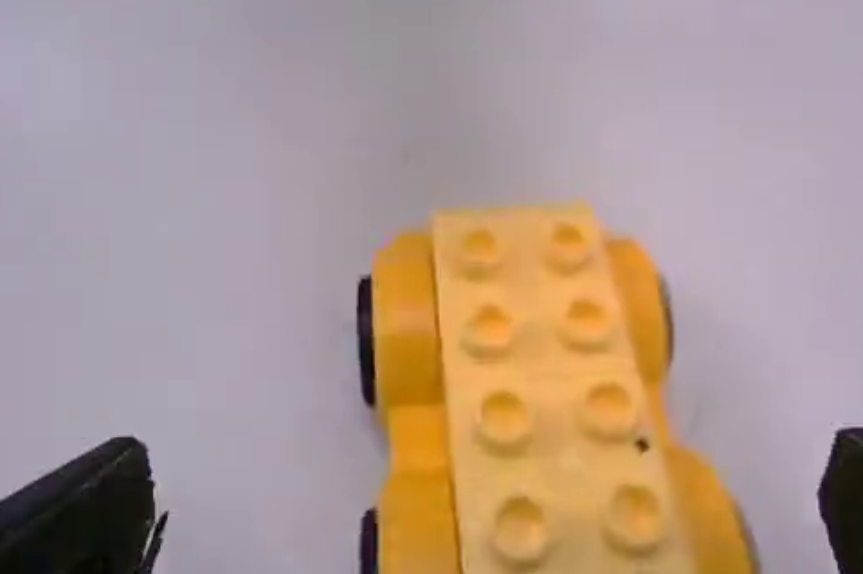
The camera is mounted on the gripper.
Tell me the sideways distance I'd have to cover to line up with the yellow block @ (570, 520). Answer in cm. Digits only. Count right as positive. 1.1
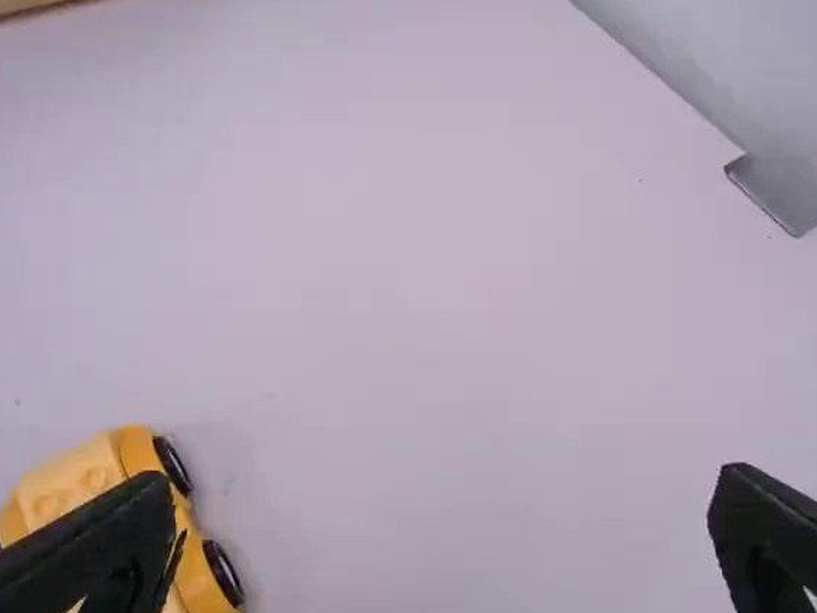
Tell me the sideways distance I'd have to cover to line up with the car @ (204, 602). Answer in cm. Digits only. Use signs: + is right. -8.3
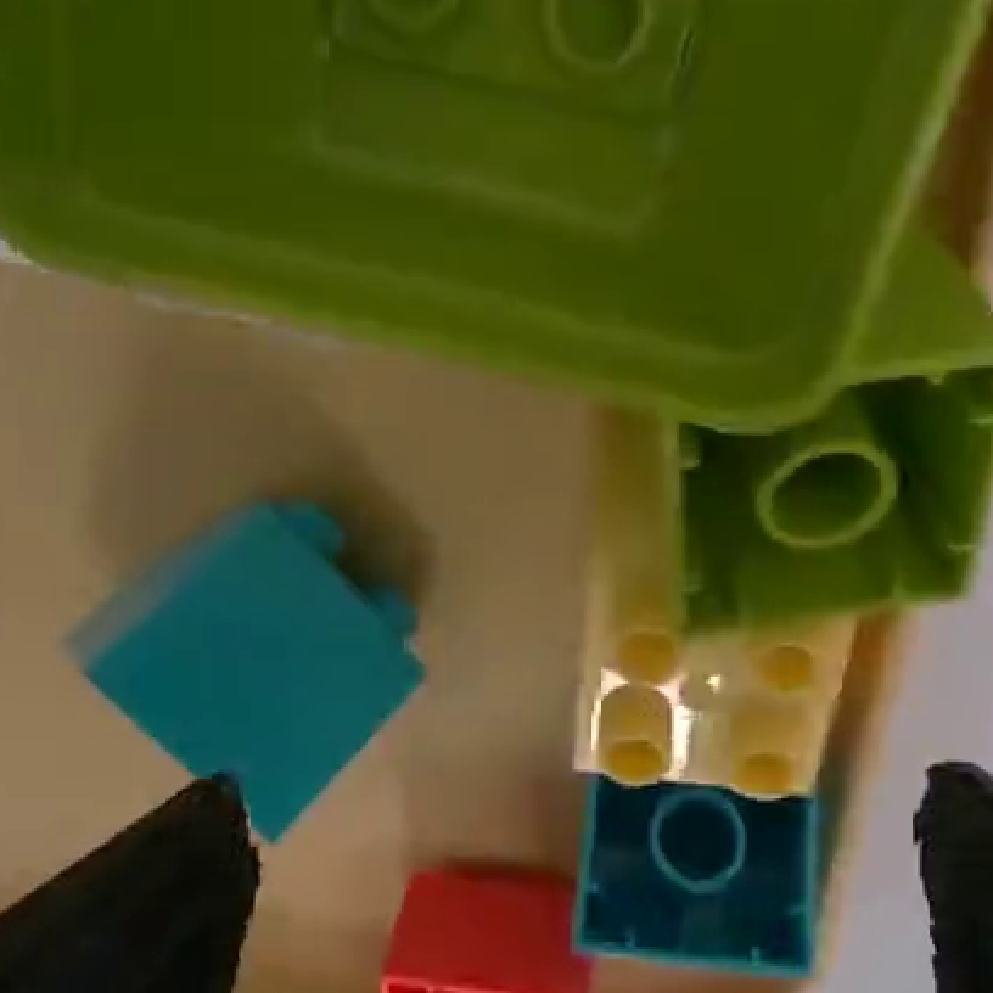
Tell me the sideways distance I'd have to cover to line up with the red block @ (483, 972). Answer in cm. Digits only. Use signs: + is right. -1.6
